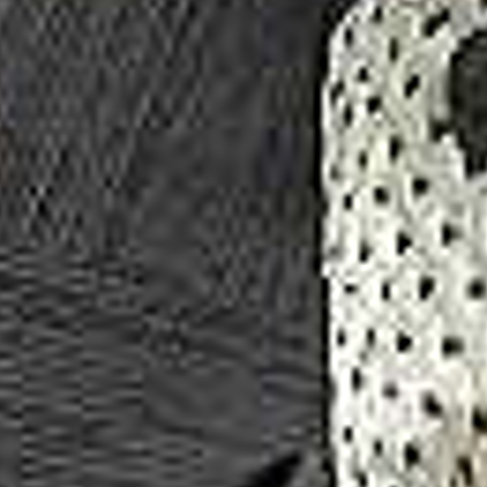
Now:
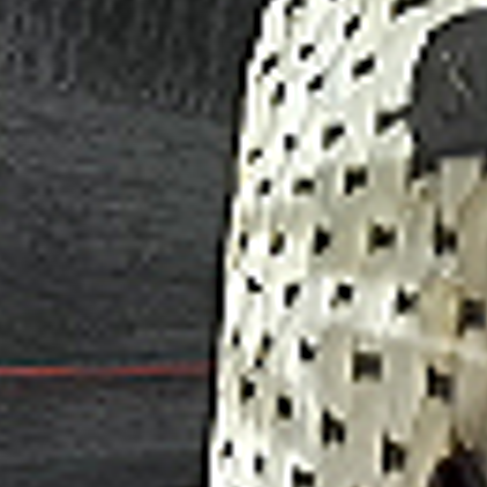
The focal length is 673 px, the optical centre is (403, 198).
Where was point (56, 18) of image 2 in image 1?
out of view
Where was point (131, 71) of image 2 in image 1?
out of view
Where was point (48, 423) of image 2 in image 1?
out of view
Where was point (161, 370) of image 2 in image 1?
out of view
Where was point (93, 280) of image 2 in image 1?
out of view
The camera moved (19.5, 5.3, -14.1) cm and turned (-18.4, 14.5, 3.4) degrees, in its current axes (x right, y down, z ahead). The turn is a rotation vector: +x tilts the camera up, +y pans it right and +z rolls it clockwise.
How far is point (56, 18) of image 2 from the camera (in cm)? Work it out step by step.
In image 1: out of view, so can't triangulate
Estimated depth ~ 44.8 cm
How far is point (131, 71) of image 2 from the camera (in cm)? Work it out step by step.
In image 1: out of view, so can't triangulate
Estimated depth ~ 48.0 cm
